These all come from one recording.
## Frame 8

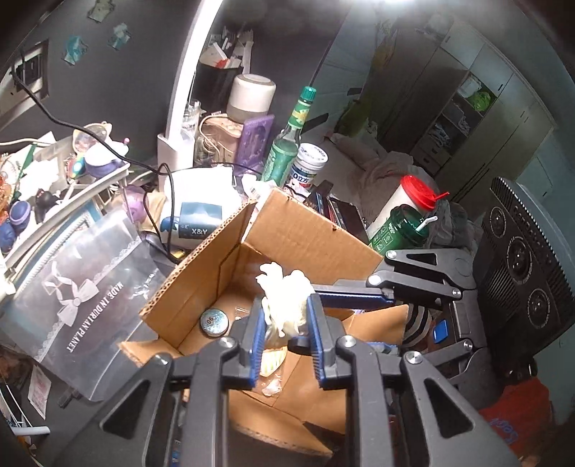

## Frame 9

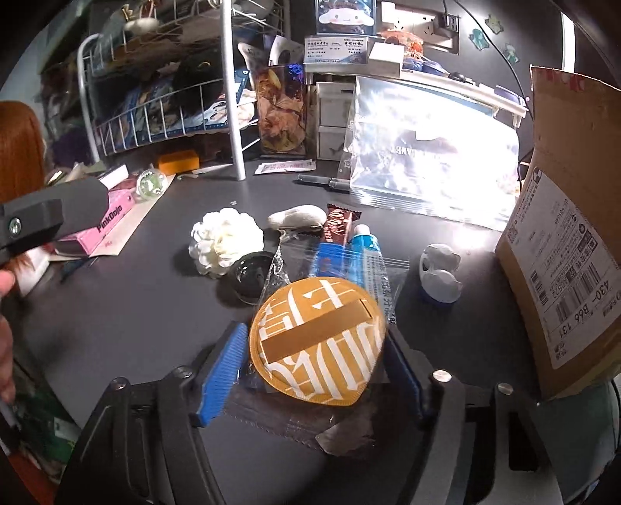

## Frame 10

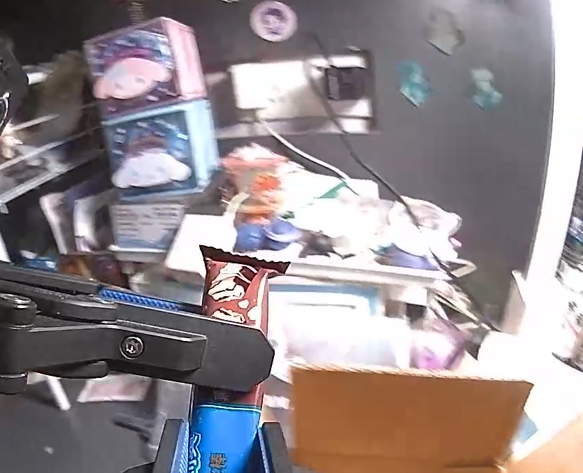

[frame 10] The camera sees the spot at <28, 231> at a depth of 0.48 m.
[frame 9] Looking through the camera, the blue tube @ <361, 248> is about 0.17 m away.
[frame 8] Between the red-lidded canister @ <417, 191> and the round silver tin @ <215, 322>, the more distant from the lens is the red-lidded canister.
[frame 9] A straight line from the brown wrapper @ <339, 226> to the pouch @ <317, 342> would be 0.11 m long.
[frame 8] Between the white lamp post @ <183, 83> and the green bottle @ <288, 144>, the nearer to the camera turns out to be the white lamp post.
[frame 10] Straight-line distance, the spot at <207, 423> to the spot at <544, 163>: 0.50 m.
